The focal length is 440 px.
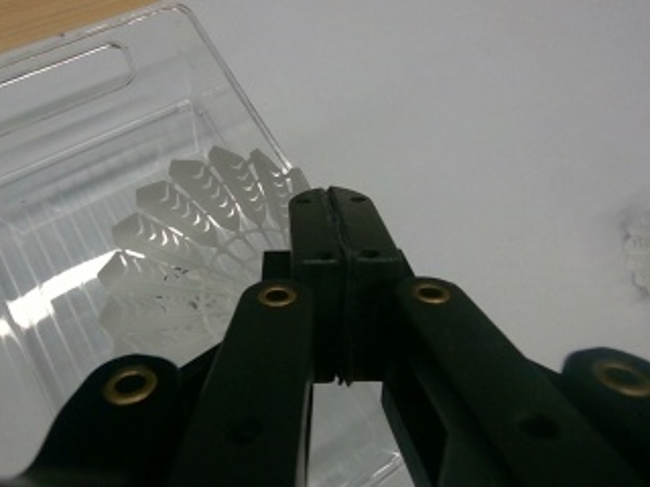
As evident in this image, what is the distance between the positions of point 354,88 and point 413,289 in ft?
0.857

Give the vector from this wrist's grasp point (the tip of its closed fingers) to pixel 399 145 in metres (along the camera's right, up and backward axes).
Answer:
(0.052, 0.063, -0.197)

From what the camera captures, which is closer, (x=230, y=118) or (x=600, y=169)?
(x=230, y=118)

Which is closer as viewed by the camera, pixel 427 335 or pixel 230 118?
pixel 427 335

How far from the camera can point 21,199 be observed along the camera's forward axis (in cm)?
24.6

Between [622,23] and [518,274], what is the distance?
265 millimetres

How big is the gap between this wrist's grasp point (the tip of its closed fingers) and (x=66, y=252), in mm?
197

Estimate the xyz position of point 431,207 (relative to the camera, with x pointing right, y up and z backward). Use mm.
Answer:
(69, 23, -292)

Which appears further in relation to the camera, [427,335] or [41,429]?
[41,429]

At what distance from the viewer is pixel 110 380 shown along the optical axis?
6.0 centimetres

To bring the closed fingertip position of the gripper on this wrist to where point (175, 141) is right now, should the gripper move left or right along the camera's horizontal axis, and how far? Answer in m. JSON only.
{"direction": "left", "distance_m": 0.093}

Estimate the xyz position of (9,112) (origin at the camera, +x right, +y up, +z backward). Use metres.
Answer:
(-0.198, 0.082, -0.262)

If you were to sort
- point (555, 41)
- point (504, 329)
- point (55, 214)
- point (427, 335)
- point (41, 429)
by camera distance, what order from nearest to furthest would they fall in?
point (427, 335) < point (41, 429) < point (55, 214) < point (504, 329) < point (555, 41)

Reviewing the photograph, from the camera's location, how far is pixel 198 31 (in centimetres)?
30.6

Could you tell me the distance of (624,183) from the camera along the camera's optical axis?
327mm

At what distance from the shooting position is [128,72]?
0.287 meters

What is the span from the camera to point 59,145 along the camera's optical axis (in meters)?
0.261

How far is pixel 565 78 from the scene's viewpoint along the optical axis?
0.354m

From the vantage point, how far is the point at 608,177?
0.326 meters

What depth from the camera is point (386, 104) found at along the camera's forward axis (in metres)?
0.315

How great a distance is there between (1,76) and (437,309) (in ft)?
0.732

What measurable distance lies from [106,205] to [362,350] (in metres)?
0.218

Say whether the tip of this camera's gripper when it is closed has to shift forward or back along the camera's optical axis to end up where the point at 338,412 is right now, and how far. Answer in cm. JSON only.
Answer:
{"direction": "forward", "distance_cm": 13.0}

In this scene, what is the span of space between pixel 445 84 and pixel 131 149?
22.7 centimetres

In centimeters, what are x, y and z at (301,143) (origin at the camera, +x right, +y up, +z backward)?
(-1.6, 6.6, -29.2)

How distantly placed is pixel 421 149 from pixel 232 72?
5.54 inches

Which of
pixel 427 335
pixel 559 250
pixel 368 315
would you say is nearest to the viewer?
pixel 427 335
